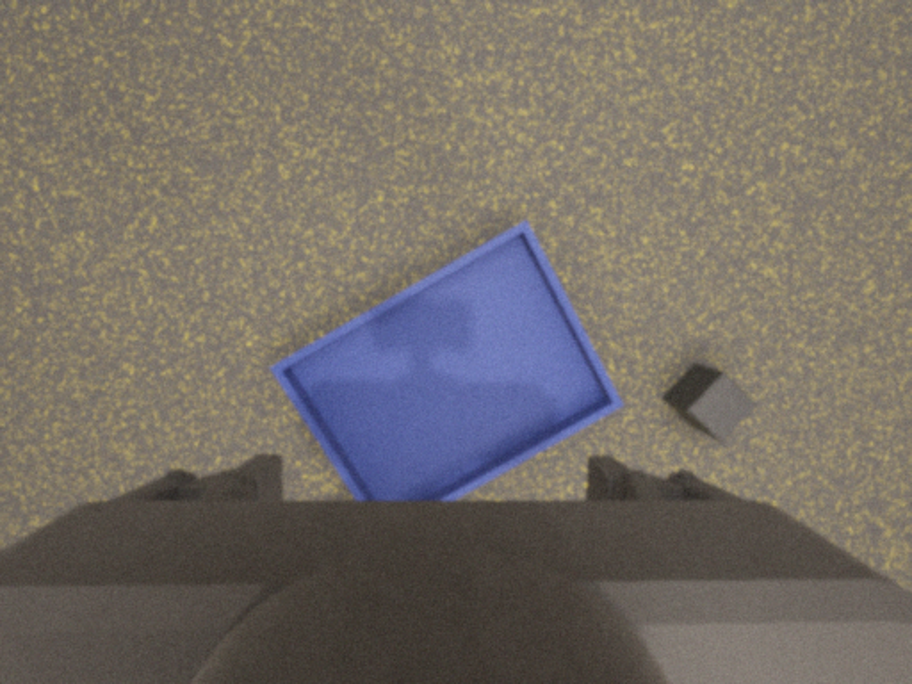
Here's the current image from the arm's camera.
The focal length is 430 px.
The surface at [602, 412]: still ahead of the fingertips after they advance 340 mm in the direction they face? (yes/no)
No.
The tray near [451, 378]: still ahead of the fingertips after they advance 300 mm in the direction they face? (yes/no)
No.
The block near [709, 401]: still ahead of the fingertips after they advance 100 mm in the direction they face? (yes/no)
Yes.
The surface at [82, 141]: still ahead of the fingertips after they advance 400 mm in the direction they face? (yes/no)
No.
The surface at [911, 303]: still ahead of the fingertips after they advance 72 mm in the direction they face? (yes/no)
Yes.
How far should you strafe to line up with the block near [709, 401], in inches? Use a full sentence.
The off-center distance of the block near [709, 401] from the gripper centerline is 7.3 in to the right.
